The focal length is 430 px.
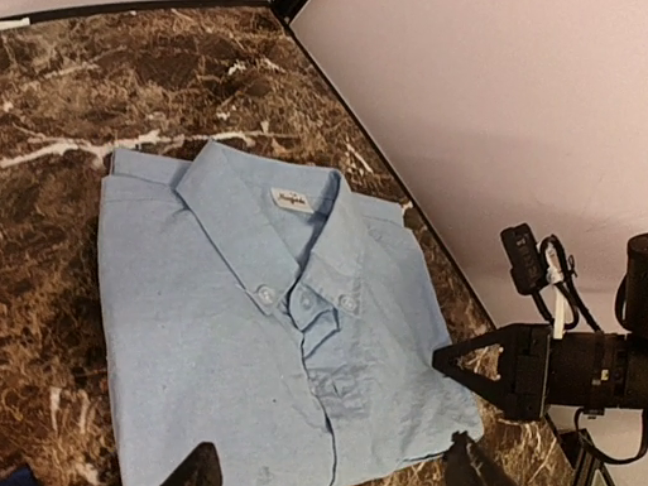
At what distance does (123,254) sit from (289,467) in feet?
0.521

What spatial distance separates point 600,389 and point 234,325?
0.252 metres

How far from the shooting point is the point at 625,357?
0.796 feet

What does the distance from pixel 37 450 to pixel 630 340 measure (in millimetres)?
376

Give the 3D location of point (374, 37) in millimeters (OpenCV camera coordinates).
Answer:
(63, -254, 492)

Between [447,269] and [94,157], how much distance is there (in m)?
0.354

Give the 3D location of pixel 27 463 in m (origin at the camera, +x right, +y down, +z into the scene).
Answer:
(-0.152, 0.114, 0.166)

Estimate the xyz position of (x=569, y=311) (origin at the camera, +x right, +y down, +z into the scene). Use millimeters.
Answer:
(196, 56, 308)

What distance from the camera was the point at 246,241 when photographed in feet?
0.932

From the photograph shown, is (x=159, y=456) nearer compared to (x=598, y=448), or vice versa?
(x=159, y=456)

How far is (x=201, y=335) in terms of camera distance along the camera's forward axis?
0.239m

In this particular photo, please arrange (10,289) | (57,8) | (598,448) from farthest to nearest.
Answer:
(598,448) > (57,8) > (10,289)

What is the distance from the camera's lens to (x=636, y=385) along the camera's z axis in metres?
0.232

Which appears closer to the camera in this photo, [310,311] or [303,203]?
[310,311]

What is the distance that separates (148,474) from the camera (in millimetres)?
187

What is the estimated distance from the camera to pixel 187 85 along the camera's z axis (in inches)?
13.59

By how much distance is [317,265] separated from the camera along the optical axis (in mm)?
307

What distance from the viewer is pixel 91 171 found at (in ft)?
0.860

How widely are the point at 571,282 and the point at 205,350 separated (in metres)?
0.262

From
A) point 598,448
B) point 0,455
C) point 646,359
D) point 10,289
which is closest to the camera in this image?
point 0,455

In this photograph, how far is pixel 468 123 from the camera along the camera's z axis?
0.463m

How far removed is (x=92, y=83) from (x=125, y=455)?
0.866 ft
